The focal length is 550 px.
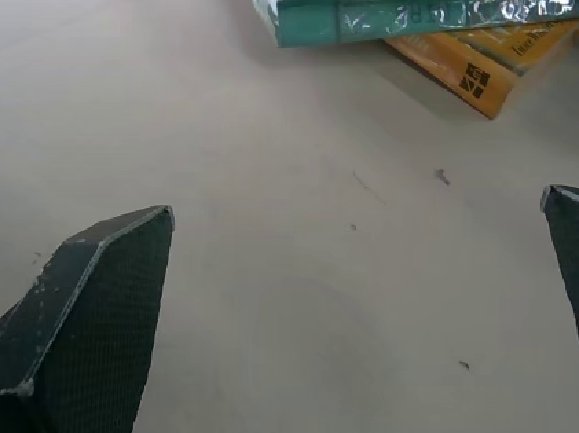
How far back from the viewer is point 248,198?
203 mm

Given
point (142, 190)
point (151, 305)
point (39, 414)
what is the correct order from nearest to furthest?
point (39, 414), point (151, 305), point (142, 190)

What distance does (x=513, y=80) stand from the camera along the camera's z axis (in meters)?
0.229

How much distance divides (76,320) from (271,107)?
7.21 inches

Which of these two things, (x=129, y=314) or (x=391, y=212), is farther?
(x=391, y=212)

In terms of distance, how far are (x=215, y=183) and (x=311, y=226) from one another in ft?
0.130

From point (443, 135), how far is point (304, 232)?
3.65 inches

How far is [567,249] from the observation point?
9.3 centimetres

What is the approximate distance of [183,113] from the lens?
0.227 meters

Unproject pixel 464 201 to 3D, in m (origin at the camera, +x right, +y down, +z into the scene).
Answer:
(0.072, -0.006, 0.222)

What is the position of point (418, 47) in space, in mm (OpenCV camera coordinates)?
(59, -78, 244)

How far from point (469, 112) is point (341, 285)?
12.8 centimetres

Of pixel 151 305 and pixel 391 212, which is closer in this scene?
pixel 151 305

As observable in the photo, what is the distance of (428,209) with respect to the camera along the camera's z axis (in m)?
0.215

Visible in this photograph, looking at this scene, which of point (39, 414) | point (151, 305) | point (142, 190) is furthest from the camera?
point (142, 190)

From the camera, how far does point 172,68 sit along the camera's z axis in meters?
0.244

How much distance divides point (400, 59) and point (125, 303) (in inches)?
9.17

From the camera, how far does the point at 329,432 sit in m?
0.150

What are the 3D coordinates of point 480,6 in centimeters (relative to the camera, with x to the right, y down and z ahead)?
(8.2, -9.1, 22.6)

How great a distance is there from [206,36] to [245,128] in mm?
67

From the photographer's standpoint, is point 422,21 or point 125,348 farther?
point 422,21

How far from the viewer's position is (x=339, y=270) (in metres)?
0.187

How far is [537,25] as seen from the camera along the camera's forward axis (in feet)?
0.819
